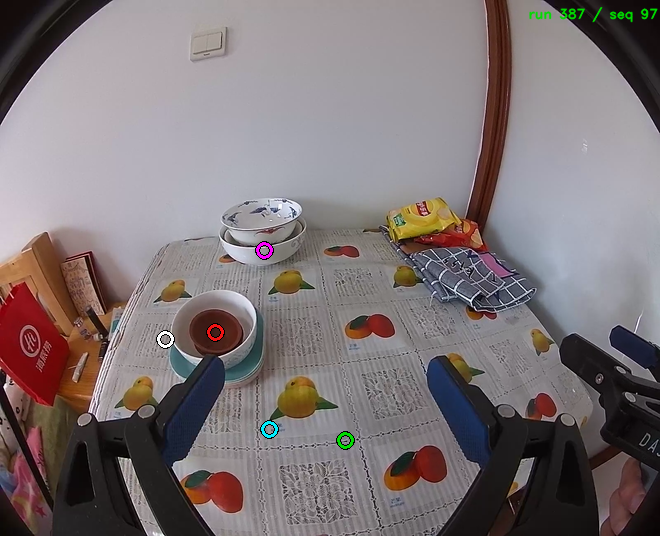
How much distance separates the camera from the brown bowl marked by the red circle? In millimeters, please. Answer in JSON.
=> {"value_mm": 317}
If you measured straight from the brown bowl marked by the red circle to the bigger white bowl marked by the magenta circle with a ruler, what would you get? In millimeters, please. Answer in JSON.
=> {"value_mm": 208}
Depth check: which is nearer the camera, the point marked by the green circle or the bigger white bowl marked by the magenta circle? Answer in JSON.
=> {"value": "point marked by the green circle"}
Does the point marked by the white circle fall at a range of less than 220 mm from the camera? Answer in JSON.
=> {"value": false}
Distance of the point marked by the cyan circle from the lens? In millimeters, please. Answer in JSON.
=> {"value_mm": 275}
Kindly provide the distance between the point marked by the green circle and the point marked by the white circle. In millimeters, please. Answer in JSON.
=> {"value_mm": 329}
